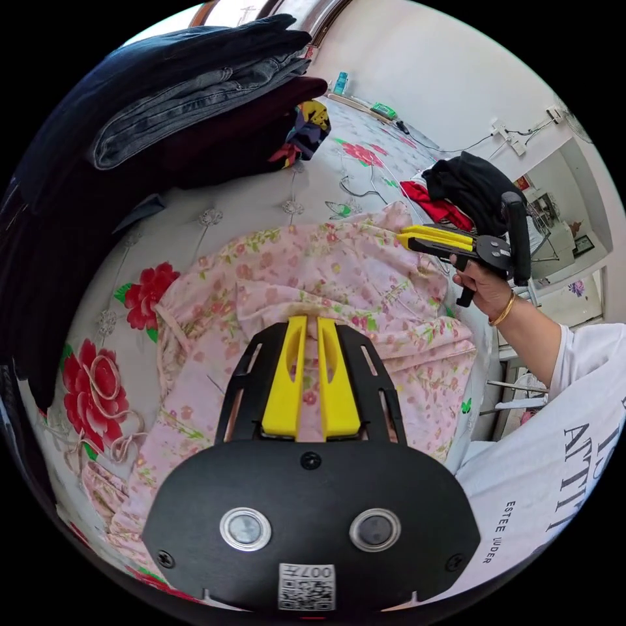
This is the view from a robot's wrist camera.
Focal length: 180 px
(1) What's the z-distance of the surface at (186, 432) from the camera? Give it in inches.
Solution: 5.1 in
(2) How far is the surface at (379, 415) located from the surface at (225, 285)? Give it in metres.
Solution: 0.188 m
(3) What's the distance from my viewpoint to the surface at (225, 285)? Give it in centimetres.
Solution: 18.5 cm
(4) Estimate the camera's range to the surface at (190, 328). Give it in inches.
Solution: 6.5 in
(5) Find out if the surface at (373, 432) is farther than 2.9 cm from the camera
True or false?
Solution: true
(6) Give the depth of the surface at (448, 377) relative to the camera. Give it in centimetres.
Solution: 25.3 cm
